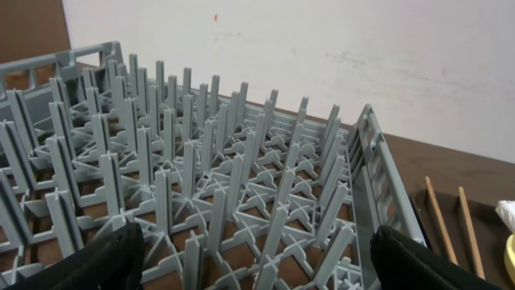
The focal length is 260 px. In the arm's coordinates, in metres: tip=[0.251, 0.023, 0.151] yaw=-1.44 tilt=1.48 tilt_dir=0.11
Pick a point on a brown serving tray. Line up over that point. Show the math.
Brown serving tray: pixel (492, 232)
Where the gripper would land: below the picture
Error right in the picture ≈ 0.370 m
Error up in the picture ≈ 0.187 m
Picture right, in the arm's axes = (cos(yaw), sin(yaw)) = (cos(-1.44), sin(-1.44)) = (0.130, -0.991)
Picture up, in the arm's axes = (-sin(yaw), cos(yaw)) = (0.991, 0.130)
Move = error right × picture right + error up × picture up = 0.370 × (0.130, -0.991) + 0.187 × (0.991, 0.130) = (0.233, -0.342) m
Target = tip + move = (0.251, 0.023) + (0.233, -0.342) = (0.484, -0.319) m
Length of the move = √(0.233² + (-0.342)²) = 0.414 m
Already lined up (within 0.02 m)? 0.414 ≥ 0.02, so no
